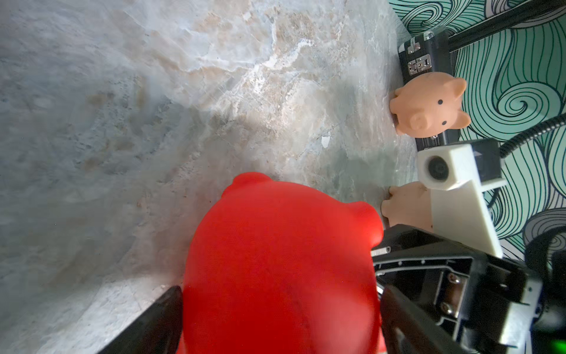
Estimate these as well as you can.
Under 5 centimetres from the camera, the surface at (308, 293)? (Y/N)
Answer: N
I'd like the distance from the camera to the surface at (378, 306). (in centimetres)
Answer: about 9.1 centimetres
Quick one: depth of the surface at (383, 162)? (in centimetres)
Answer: about 36.1 centimetres
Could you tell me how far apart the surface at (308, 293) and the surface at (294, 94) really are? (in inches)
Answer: about 7.3 inches
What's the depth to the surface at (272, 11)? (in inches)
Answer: about 7.8 inches
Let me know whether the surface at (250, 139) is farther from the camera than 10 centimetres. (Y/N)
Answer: Y
